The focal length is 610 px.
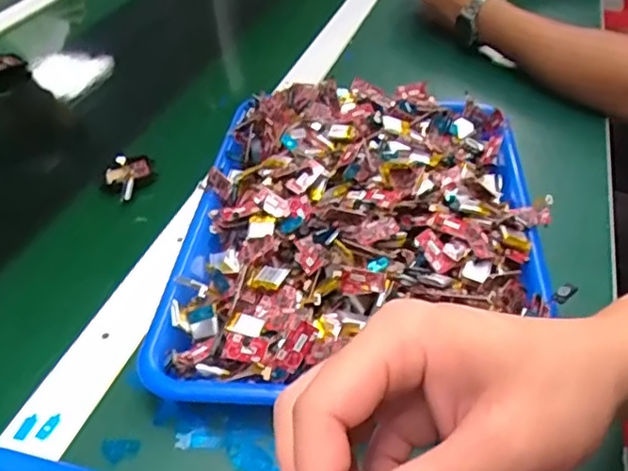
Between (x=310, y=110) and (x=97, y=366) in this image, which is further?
(x=310, y=110)

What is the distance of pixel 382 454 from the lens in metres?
0.240

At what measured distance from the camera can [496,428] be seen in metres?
0.184

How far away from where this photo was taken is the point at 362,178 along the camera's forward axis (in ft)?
1.494

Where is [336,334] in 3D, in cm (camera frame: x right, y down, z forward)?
(1.3, 5.7, 34.9)

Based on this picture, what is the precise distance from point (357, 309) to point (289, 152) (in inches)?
6.13

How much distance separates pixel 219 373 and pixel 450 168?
0.737 feet

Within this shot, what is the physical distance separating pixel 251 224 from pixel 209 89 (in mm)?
1267

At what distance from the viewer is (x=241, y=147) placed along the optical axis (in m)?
0.512

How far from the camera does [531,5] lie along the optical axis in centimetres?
96.6

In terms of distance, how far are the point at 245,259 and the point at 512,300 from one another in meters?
0.178

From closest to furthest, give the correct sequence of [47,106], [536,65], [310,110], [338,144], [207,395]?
1. [207,395]
2. [338,144]
3. [310,110]
4. [536,65]
5. [47,106]

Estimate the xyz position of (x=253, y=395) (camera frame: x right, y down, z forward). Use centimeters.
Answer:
(-3.3, 8.8, 33.8)

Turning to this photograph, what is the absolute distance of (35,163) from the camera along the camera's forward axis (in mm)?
1311

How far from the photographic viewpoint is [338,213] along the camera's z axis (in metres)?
0.394

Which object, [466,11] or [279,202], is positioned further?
[466,11]

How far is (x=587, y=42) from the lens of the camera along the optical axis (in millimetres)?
575

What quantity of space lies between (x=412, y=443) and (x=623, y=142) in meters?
0.607

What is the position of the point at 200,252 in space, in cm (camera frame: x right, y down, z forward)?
(-8.0, 1.2, 43.6)

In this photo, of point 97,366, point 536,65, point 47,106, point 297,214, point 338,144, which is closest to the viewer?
point 97,366

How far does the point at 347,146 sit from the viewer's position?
1.562ft

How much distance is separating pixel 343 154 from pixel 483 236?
5.16 inches

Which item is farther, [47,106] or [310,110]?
[47,106]
